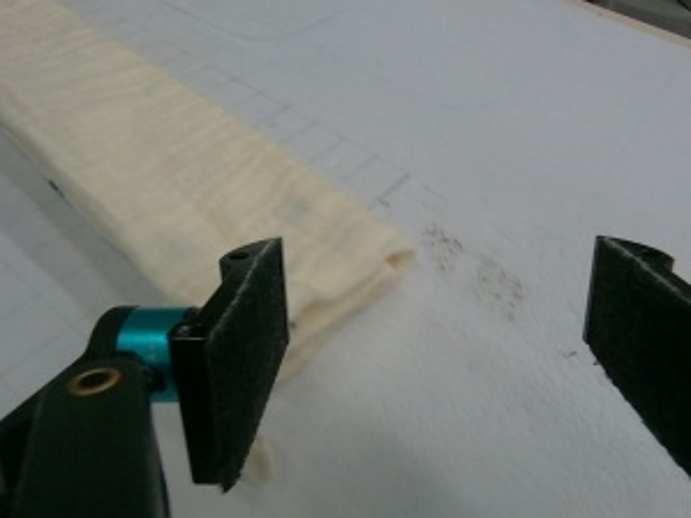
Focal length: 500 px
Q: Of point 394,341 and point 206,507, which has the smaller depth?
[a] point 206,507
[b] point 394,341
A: [a] point 206,507
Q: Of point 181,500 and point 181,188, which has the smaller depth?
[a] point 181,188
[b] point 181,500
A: [b] point 181,500
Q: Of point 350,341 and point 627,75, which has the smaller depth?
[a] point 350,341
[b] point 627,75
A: [a] point 350,341
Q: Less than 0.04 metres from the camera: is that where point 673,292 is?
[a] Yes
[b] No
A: [b] No
